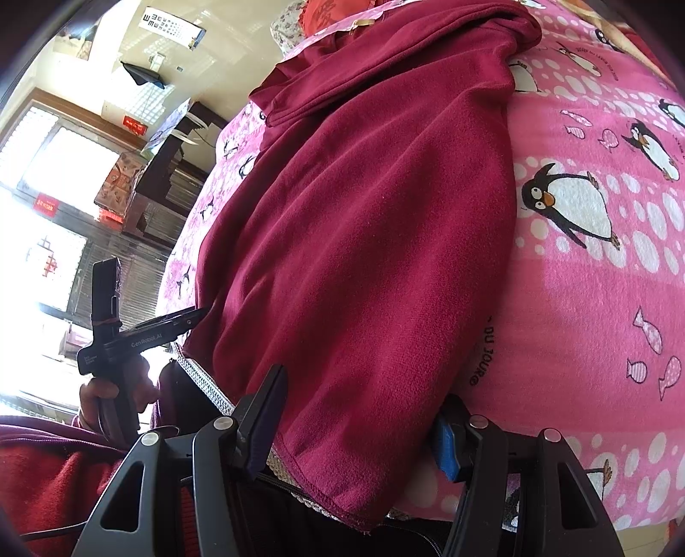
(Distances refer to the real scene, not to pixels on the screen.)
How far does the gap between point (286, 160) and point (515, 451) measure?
298mm

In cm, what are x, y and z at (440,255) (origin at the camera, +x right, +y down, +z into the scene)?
(4.3, -2.2, 11.1)

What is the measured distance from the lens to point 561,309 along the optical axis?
3.36 inches

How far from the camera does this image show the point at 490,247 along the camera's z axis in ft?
0.33

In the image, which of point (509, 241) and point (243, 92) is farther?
point (243, 92)

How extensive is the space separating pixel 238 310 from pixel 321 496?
0.17 metres

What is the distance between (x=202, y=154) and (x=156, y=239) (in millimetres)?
823

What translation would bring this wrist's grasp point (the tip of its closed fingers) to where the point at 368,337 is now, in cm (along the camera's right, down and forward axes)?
(1.1, -2.0, 0.1)

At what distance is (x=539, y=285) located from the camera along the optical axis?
94 mm

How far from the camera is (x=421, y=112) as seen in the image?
0.15 m

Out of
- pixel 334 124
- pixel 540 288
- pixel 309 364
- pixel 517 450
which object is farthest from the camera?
pixel 334 124

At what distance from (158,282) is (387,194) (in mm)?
2651

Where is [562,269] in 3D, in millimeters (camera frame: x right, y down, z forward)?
(98, -16, 88)

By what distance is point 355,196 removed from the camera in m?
0.17

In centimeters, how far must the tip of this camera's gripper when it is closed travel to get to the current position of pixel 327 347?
2.2

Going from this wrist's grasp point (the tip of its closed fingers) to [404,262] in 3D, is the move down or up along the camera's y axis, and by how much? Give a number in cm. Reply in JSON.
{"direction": "up", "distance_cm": 5.8}

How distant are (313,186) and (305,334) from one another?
115mm

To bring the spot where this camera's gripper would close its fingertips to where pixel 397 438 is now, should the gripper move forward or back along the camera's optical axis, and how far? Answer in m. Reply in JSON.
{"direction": "back", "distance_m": 0.035}

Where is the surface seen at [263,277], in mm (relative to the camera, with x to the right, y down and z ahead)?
(-65, -22, 207)

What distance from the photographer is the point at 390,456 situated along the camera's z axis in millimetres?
93

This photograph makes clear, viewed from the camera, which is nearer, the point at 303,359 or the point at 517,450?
the point at 517,450

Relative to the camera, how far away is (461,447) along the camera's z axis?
0.07 meters

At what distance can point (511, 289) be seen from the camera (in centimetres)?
10.2

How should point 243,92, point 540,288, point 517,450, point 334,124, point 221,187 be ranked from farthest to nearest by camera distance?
point 243,92, point 221,187, point 334,124, point 540,288, point 517,450

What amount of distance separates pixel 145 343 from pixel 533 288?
29.8 cm

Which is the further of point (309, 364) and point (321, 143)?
point (321, 143)

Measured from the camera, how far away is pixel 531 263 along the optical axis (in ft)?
0.32
